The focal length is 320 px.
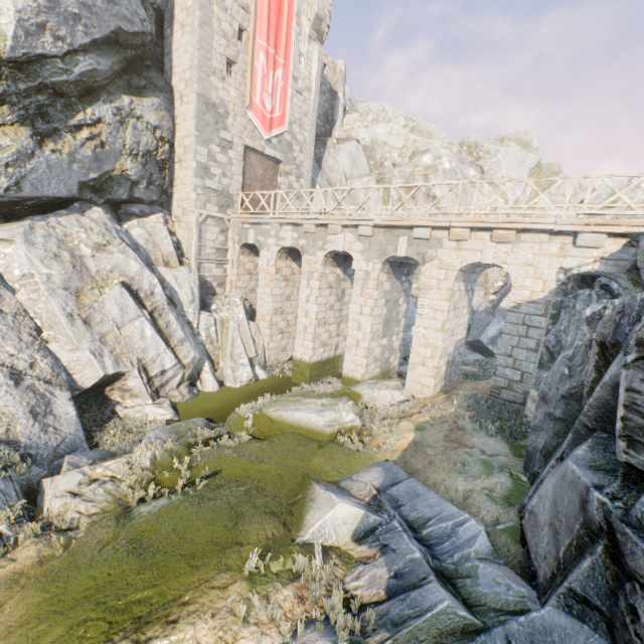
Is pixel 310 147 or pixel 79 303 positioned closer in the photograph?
pixel 79 303

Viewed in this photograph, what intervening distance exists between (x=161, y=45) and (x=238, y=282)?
12508 mm

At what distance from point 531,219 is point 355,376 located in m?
8.76

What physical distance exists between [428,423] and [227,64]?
64.7ft

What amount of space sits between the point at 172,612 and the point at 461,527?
5228mm

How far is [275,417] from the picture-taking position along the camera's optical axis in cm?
1042

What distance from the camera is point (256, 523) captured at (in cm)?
627

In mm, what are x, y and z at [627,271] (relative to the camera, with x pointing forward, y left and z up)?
(8070, -7654, 1274)

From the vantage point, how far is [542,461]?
736 centimetres

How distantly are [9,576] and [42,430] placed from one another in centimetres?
457

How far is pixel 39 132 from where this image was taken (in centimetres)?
1127

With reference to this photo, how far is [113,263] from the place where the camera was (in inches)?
503

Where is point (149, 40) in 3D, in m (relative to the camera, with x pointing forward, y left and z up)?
(14.91, 7.99, 13.02)

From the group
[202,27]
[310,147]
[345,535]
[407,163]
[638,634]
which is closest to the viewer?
[638,634]

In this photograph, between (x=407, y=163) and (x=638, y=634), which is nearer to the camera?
(x=638, y=634)

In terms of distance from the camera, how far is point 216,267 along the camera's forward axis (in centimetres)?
1820

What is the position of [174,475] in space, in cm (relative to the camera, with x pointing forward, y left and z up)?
(845, 387, -402)

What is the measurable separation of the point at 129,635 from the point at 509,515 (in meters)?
7.13

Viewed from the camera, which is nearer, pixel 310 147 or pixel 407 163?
pixel 310 147

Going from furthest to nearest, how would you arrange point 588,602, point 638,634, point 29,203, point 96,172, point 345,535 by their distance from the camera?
1. point 96,172
2. point 29,203
3. point 345,535
4. point 588,602
5. point 638,634

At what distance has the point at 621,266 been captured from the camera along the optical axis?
894cm

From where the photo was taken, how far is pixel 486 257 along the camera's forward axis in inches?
427

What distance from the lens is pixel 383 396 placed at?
12.8m
